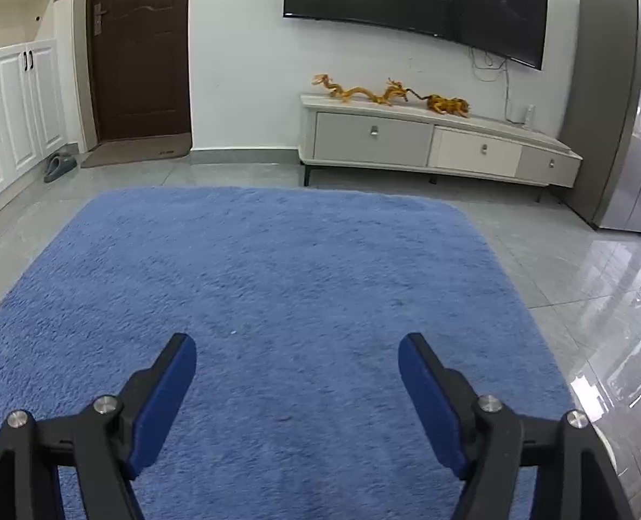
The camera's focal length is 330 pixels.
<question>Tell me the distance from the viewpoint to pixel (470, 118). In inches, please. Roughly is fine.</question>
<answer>61 in</answer>
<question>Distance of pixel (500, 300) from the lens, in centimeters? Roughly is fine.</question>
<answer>31 cm</answer>
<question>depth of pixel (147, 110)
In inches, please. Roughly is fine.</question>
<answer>80 in</answer>
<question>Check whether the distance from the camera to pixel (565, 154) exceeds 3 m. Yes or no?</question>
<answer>no</answer>
